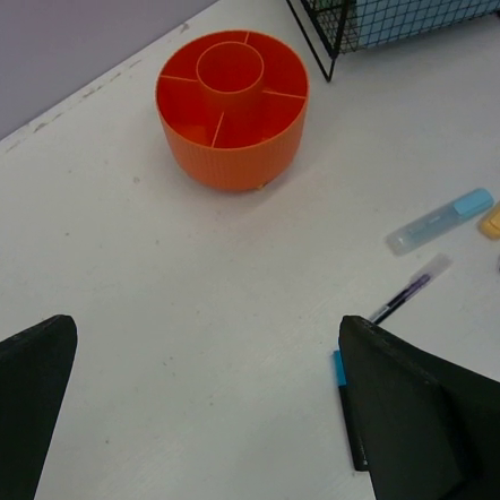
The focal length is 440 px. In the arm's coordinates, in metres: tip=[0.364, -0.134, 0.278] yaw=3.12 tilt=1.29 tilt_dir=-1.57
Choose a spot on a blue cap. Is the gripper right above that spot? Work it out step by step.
Blue cap: pixel (474, 203)
Going straight down, the gripper lands at: (239, 412)
Error right in the picture ≈ 0.246 m
Error up in the picture ≈ 0.198 m
Picture right, in the arm's axes = (cos(yaw), sin(yaw)) = (cos(3.12), sin(3.12)) = (-1.000, 0.022)
Picture up, in the arm's axes = (-sin(yaw), cos(yaw)) = (-0.022, -1.000)
Move = error right * picture right + error up * picture up = 0.246 * (-1.000, 0.022) + 0.198 * (-0.022, -1.000) = (-0.250, -0.193) m
Target = tip + move = (0.364, -0.134) + (-0.250, -0.193) = (0.114, -0.327) m
Length of the move = sqrt((-0.250)^2 + (-0.193)^2) = 0.316 m
Lined up (within 0.02 m)? 0.316 >= 0.02, so no
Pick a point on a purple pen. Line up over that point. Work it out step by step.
Purple pen: pixel (441, 261)
Going straight down, the gripper lands at: (239, 412)
Error right in the picture ≈ 0.208 m
Error up in the picture ≈ 0.142 m
Picture right, in the arm's axes = (cos(yaw), sin(yaw)) = (cos(3.12), sin(3.12)) = (-1.000, 0.022)
Picture up, in the arm's axes = (-sin(yaw), cos(yaw)) = (-0.022, -1.000)
Move = error right * picture right + error up * picture up = 0.208 * (-1.000, 0.022) + 0.142 * (-0.022, -1.000) = (-0.211, -0.137) m
Target = tip + move = (0.364, -0.134) + (-0.211, -0.137) = (0.153, -0.271) m
Length of the move = sqrt((-0.211)^2 + (-0.137)^2) = 0.252 m
Lined up to begin with (within 0.02 m)? 0.252 >= 0.02, so no
